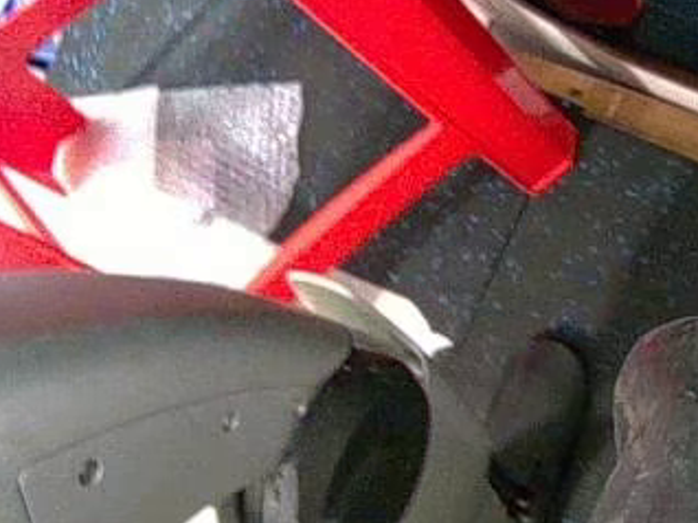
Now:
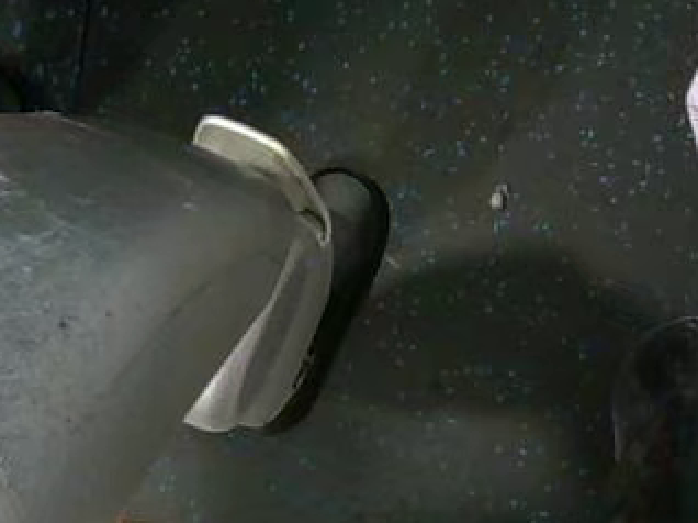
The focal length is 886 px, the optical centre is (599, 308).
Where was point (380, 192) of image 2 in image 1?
out of view
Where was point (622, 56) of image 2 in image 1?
out of view
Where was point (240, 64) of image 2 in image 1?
[613, 334]
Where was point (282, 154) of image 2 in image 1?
out of view
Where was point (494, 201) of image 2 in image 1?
out of view
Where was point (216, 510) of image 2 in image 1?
out of view
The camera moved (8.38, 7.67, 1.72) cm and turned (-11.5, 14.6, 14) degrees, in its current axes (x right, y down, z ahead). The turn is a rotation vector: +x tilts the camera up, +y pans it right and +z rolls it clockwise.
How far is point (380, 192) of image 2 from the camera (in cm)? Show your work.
Same point in image 1: out of view, so can't triangulate
Depth ~ 62.2 cm
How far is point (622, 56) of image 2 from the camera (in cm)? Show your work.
Same point in image 1: out of view, so can't triangulate
Depth ~ 62.4 cm
